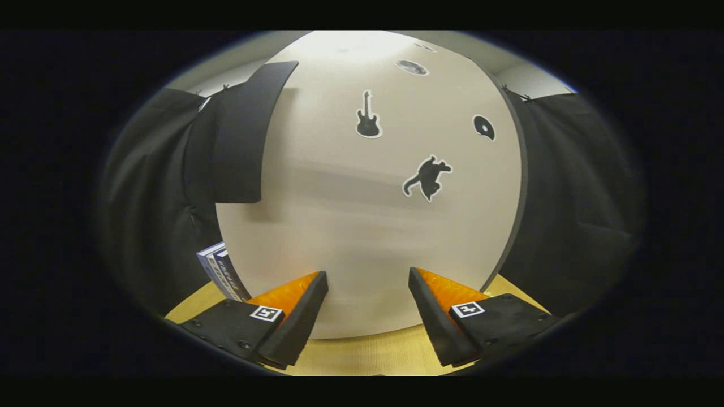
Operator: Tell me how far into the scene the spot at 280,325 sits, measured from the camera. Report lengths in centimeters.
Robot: Approximately 6.6 cm.
